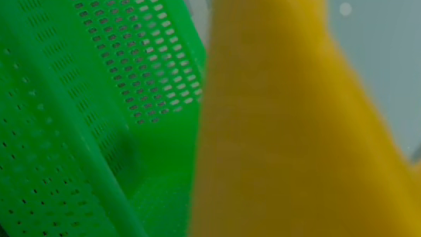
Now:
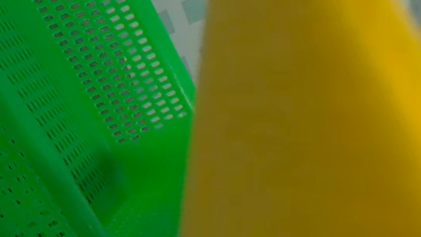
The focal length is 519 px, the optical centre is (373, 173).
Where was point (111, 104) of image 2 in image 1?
[132, 85]
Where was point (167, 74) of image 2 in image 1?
[188, 58]
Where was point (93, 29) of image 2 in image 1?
[117, 10]
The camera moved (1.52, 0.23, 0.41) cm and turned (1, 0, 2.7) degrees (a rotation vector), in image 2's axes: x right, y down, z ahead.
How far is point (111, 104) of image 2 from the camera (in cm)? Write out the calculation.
Same point in image 1: (132, 85)
Lens distortion: small, but non-square pixels can throw off triangulation
Depth ~ 49.5 cm
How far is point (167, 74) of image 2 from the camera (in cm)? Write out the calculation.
Same point in image 1: (188, 58)
Lens distortion: small, but non-square pixels can throw off triangulation
Depth ~ 49.8 cm
